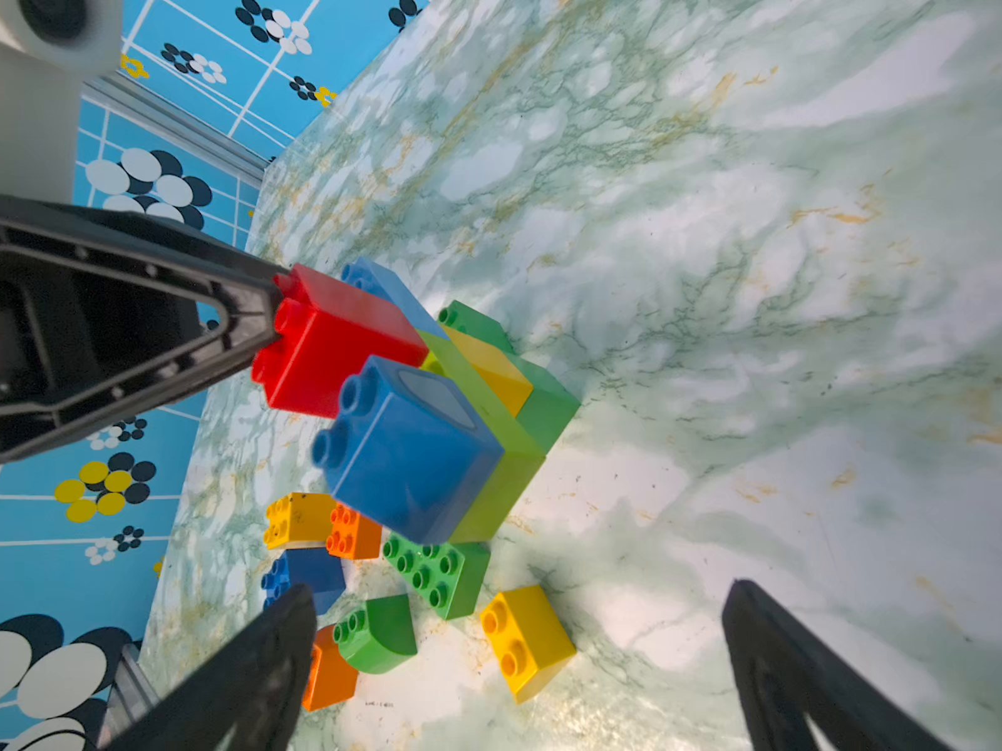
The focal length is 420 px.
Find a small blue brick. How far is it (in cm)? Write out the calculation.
Pixel: (408, 455)
Edge pixels: (340, 411), (481, 488)
Size in pixels = √((481 − 340)² + (488 − 411)²) = 161 px
Real size ≈ 4.0 cm
Distance from the camera = focal length × real size ÷ size in pixels = 420 × 4.0 ÷ 161 = 10.4 cm
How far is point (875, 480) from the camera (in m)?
0.135
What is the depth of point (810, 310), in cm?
15.7
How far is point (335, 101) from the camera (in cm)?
55.4
